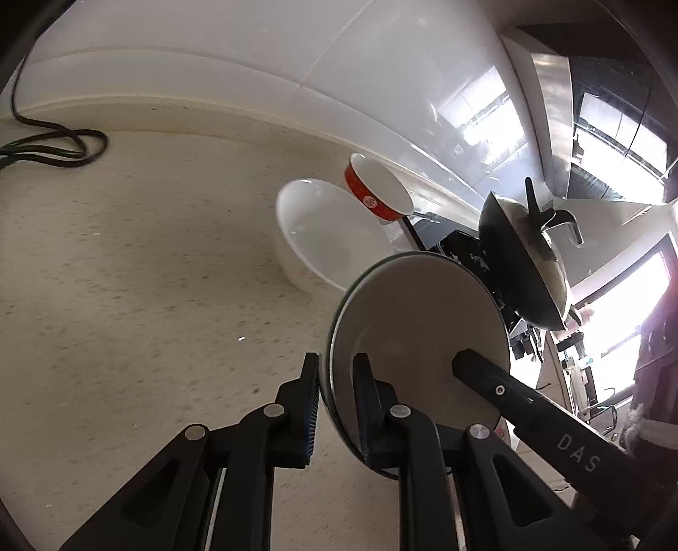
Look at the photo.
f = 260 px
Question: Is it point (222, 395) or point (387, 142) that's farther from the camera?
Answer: point (387, 142)

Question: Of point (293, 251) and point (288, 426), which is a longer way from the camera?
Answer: point (293, 251)

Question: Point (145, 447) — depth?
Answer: 0.096 m

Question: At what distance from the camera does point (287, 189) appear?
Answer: 0.192 m

